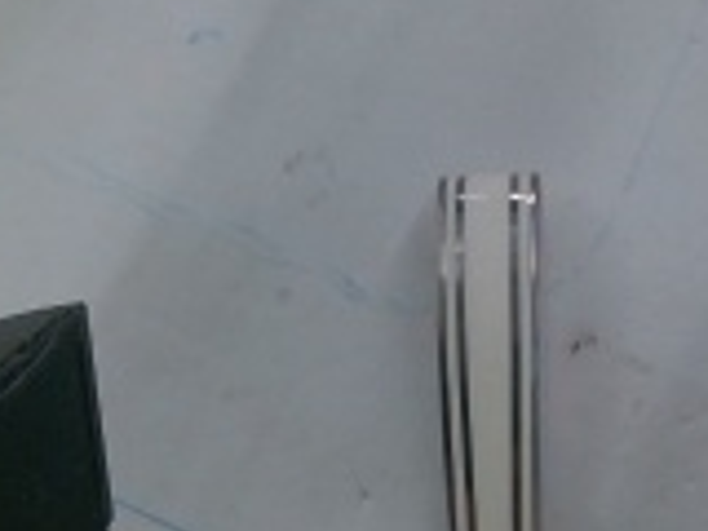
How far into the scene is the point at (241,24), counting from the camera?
0.202 meters.
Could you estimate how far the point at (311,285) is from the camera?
0.184 meters.
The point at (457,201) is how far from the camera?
0.168 meters.
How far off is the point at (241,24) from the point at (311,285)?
0.058 meters.
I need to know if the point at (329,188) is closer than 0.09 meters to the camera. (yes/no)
No.
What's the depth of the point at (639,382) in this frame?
0.167 meters.
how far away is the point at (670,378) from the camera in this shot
0.166 meters.
